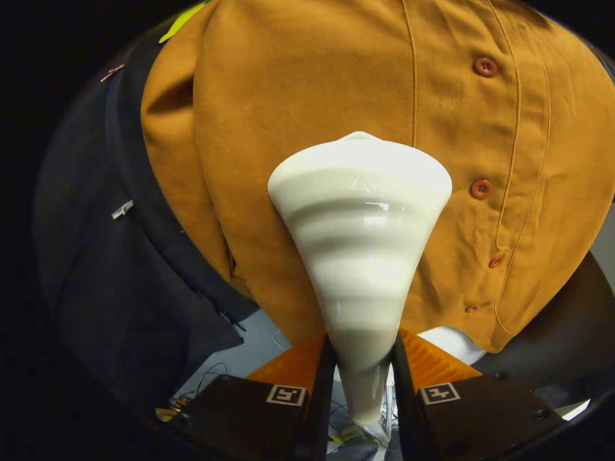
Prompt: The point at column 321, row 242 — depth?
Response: Approximately 109 mm.

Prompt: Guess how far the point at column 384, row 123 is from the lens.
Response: Roughly 92 mm from the viewpoint.

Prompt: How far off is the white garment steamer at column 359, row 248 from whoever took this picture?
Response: Looks like 102 mm.

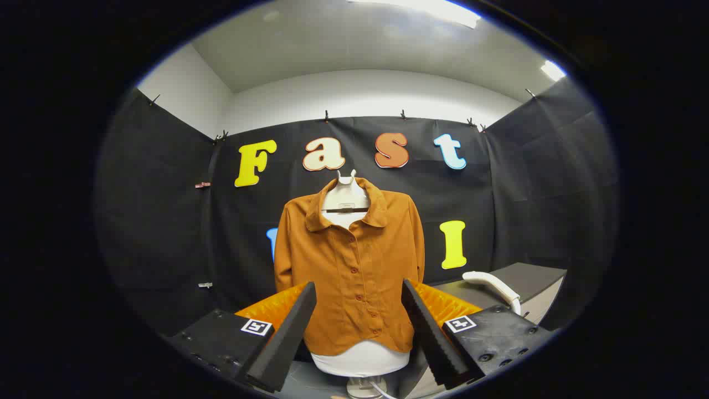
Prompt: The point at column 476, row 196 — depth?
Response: Approximately 985 mm.

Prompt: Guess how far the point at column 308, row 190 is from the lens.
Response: Roughly 934 mm from the viewpoint.

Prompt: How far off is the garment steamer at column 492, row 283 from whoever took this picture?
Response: Looks like 372 mm.

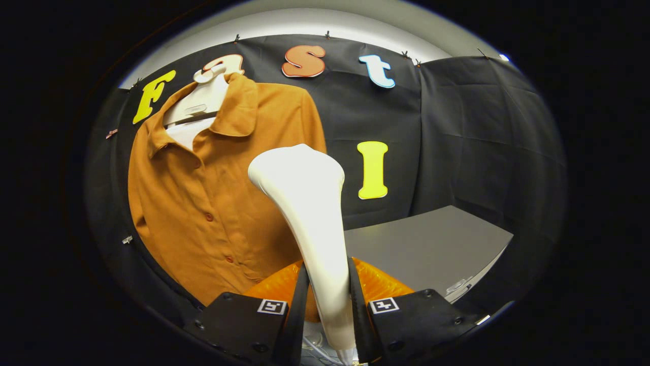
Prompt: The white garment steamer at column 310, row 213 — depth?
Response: Approximately 118 mm.

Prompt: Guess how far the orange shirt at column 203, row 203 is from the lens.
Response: Roughly 208 mm from the viewpoint.

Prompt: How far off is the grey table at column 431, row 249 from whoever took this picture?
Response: Looks like 296 mm.

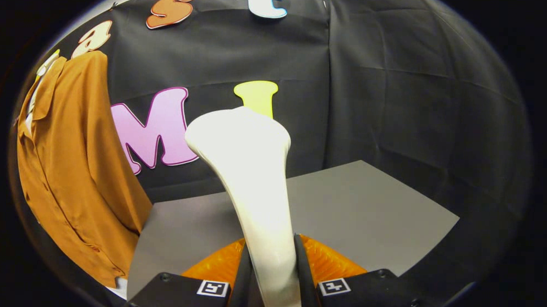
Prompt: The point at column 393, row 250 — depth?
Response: Approximately 160 mm.

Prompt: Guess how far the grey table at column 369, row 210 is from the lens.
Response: Roughly 250 mm from the viewpoint.

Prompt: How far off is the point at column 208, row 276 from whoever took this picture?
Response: Looks like 72 mm.

